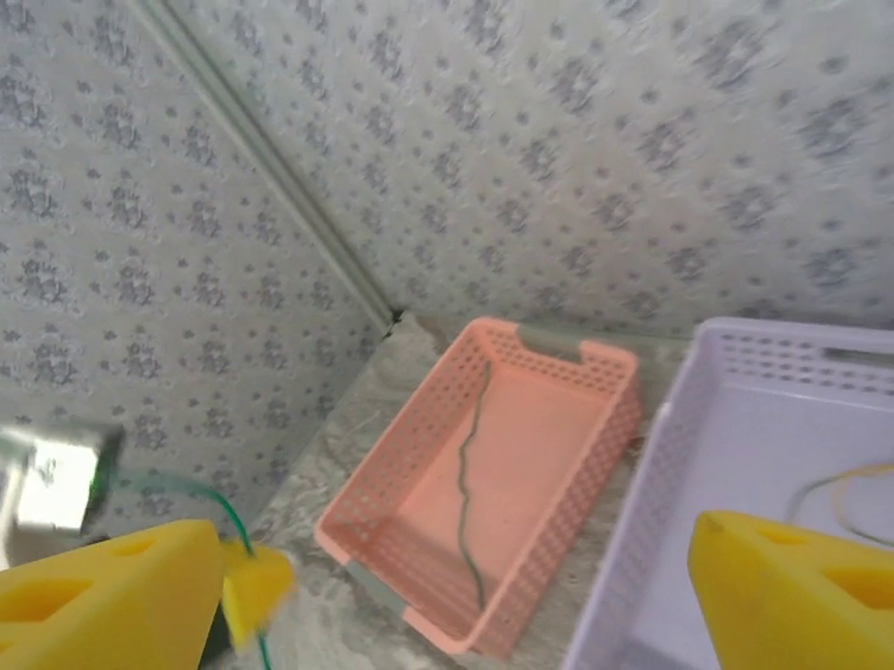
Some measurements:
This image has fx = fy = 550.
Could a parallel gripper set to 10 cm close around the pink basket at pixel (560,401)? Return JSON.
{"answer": false}
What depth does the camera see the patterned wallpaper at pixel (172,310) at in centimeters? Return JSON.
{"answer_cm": 65.2}
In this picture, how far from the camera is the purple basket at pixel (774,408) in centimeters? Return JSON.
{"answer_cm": 48.9}
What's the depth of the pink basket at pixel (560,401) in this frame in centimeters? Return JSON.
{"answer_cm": 60.1}
